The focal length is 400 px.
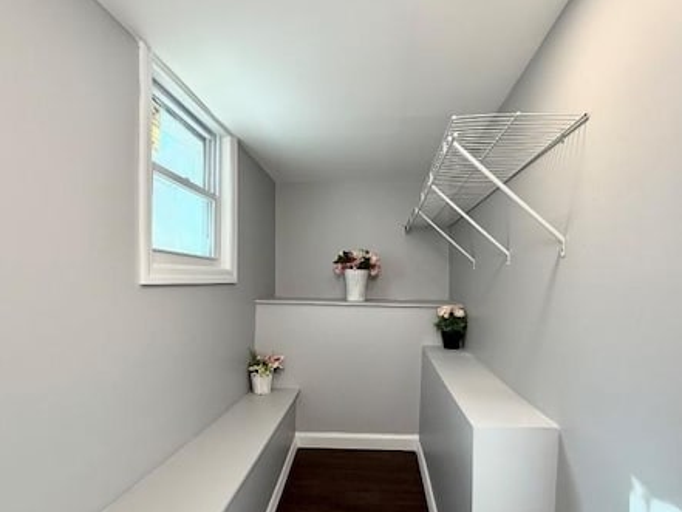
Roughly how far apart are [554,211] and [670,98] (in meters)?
0.56

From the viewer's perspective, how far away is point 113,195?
1439 mm

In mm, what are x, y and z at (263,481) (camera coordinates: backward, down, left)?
(-2007, 1191, 404)

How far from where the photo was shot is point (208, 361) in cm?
219

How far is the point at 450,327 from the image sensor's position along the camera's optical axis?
2.86 meters

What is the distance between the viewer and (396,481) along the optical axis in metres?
2.55

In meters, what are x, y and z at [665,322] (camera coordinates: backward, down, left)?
(-0.78, 0.14, -0.65)

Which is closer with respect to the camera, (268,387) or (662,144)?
(662,144)

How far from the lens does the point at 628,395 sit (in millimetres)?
882

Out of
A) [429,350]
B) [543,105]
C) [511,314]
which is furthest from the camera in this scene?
[429,350]

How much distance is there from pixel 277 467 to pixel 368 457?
86cm

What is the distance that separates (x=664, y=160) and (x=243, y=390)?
8.71ft

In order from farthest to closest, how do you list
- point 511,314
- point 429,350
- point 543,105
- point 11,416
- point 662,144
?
point 429,350, point 511,314, point 543,105, point 11,416, point 662,144

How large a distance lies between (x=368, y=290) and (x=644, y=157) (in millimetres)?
2897

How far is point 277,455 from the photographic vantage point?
2.38 m

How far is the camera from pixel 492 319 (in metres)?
2.12

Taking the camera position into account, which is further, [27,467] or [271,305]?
[271,305]

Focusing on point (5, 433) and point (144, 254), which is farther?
point (144, 254)

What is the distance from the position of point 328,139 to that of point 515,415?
6.51ft

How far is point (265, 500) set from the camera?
2.04m

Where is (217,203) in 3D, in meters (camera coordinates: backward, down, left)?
(-2.55, -0.31, 0.77)

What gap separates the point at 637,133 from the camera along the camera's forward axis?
924mm

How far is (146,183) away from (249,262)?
1.42 meters
